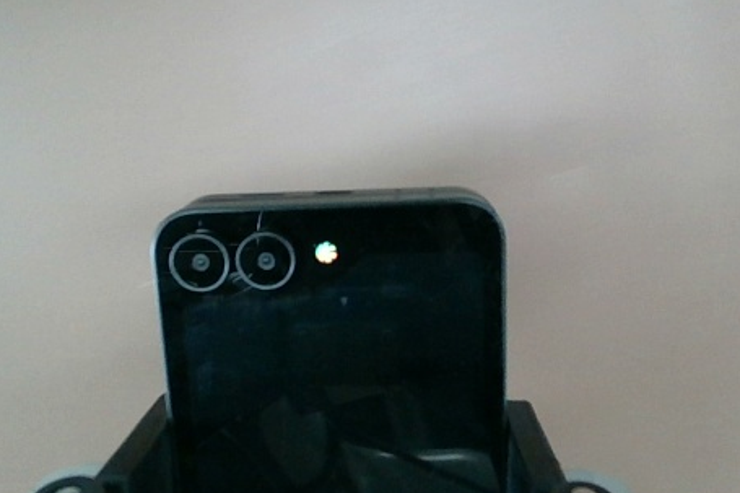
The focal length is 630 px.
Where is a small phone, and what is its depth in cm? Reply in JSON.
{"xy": [332, 321], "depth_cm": 12.6}
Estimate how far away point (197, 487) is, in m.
0.131
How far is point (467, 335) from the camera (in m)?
0.128
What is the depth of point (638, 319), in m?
0.404
